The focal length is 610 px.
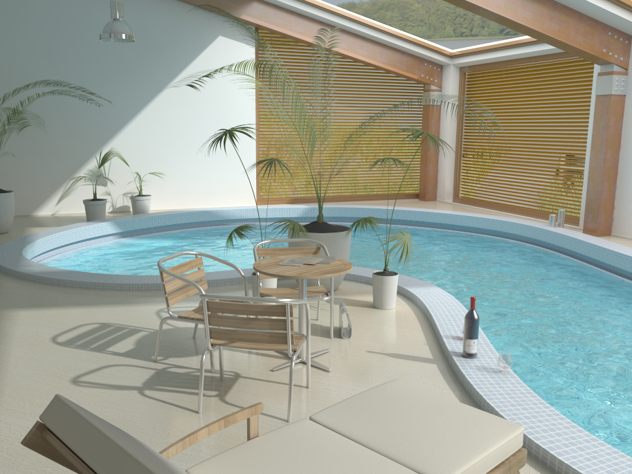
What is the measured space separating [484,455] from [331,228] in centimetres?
399

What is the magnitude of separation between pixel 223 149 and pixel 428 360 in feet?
29.5

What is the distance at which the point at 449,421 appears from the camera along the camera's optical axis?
2.61 meters

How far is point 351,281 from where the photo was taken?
6.79 meters

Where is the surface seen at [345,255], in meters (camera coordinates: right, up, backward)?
(0.30, -0.19, -6.25)

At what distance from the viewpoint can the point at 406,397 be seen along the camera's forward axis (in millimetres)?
2845

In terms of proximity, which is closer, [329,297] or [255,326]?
[255,326]

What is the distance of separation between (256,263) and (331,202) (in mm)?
9703

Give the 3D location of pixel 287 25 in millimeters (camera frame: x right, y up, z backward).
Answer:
(-571, 4249, -12396)

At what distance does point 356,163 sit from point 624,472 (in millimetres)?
17518

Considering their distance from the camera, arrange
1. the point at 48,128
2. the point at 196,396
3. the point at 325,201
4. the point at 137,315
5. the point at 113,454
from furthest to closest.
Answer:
the point at 325,201
the point at 48,128
the point at 137,315
the point at 196,396
the point at 113,454

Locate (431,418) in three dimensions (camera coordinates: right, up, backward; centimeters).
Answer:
(49, -78, -262)

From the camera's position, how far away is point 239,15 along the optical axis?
39.4ft

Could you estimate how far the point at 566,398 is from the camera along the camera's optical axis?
4.48 meters

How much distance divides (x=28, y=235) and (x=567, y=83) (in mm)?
9474

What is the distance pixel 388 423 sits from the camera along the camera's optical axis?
8.49 feet

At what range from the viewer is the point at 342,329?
513cm

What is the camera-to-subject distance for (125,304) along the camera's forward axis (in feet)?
19.0

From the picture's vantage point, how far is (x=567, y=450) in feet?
10.2

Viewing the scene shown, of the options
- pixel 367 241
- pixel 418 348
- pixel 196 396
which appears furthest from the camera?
pixel 367 241

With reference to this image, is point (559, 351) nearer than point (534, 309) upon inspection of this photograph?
Yes

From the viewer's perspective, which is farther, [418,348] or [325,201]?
[325,201]

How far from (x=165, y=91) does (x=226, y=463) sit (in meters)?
10.7
